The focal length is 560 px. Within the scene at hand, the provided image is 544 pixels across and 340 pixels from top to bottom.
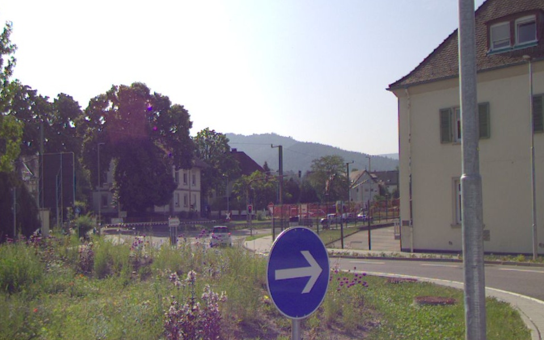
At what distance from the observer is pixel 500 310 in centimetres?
793

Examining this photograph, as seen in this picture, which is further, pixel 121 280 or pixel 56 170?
pixel 56 170

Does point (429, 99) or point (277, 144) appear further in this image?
point (277, 144)

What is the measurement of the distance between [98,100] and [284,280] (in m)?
73.1

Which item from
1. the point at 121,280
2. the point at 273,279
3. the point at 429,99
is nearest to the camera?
the point at 273,279

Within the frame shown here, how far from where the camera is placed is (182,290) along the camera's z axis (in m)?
6.36

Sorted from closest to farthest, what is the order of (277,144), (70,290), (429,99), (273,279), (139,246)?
(273,279), (70,290), (139,246), (429,99), (277,144)

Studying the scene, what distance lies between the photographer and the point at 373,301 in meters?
9.59

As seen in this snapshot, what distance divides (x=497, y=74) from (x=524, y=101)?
1813mm

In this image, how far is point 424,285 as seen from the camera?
1155 centimetres

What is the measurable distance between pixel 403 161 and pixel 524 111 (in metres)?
6.21

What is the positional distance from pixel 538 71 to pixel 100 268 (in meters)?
22.9

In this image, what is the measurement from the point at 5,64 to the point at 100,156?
6216 cm

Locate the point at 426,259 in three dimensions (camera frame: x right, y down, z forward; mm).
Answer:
(5444, 3142, 21072)

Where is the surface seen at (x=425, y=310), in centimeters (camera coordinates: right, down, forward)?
(228, 206, 882)

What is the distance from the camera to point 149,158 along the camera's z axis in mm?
72162

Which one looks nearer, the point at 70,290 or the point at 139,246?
the point at 70,290

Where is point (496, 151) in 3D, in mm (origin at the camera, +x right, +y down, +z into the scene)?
(10528, -811, 28752)

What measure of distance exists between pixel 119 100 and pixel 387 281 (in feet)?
205

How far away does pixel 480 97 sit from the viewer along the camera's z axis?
95.8 feet

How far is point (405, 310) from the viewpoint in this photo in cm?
890

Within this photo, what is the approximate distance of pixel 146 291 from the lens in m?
8.57

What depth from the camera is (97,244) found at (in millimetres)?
12545
